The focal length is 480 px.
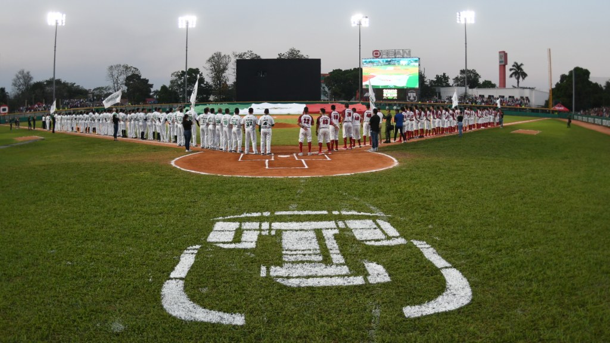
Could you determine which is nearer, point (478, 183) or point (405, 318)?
point (405, 318)

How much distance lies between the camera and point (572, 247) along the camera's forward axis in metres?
7.75

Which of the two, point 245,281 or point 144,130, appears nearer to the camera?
point 245,281

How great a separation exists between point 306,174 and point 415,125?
1564cm

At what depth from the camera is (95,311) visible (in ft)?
18.4

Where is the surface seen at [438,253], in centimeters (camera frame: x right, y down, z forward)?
(213, 130, 759)

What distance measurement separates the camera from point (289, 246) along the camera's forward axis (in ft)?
26.3

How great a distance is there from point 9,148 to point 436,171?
26.5 meters

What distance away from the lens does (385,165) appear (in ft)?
56.5

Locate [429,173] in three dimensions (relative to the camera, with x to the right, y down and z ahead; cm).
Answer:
(396, 7, 1521)

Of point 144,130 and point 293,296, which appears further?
point 144,130

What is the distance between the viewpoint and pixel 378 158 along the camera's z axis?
19109mm

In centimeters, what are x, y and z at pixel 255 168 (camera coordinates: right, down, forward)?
(-175, -9, 1677)

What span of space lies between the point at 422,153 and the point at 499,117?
26577 mm

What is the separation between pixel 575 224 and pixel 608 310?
4.12 metres

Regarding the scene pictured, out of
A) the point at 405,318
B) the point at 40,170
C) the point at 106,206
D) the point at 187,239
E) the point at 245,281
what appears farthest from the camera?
the point at 40,170

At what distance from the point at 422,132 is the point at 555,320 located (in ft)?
91.0

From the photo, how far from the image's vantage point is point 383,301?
5.86 m

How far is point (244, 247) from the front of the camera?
26.2 ft

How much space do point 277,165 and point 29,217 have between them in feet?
28.8

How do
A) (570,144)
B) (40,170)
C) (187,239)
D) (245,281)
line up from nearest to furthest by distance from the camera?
(245,281) → (187,239) → (40,170) → (570,144)

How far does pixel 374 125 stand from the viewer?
21734 mm

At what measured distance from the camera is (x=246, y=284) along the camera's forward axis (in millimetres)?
6402
